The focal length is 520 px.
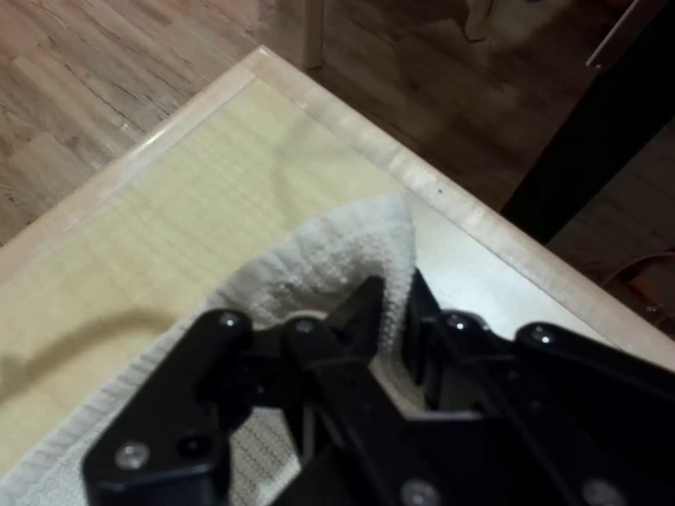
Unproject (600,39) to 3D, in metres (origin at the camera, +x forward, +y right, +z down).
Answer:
(1.324, 0.640, -0.524)

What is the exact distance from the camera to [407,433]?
8.4 centimetres

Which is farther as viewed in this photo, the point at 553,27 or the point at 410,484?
the point at 553,27

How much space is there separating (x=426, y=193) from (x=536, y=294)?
0.225 feet

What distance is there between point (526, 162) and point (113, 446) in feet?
3.937

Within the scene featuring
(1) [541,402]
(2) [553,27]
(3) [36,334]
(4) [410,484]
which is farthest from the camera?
(2) [553,27]

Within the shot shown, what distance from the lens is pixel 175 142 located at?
0.844ft

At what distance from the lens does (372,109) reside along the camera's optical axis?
1.211 m

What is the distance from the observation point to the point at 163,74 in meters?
1.283

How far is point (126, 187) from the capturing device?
0.244 m

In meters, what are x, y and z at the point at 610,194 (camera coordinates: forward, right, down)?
(1.151, 0.579, -0.125)

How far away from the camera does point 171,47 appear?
1319 mm

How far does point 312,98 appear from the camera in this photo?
0.276 m

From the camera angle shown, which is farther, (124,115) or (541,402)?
(124,115)

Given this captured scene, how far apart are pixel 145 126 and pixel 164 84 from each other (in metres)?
0.136

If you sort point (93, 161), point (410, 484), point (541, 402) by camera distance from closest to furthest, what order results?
point (410, 484) < point (541, 402) < point (93, 161)

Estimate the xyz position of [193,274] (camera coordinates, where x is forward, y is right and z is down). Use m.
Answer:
(0.228, -0.065, 0.010)

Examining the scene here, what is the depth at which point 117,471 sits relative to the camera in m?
0.079

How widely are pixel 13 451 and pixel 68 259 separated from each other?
0.270ft

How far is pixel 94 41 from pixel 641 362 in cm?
151.1

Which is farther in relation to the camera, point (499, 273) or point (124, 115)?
point (124, 115)

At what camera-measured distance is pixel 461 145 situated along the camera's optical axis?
3.878ft

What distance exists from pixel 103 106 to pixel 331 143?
117.5 centimetres
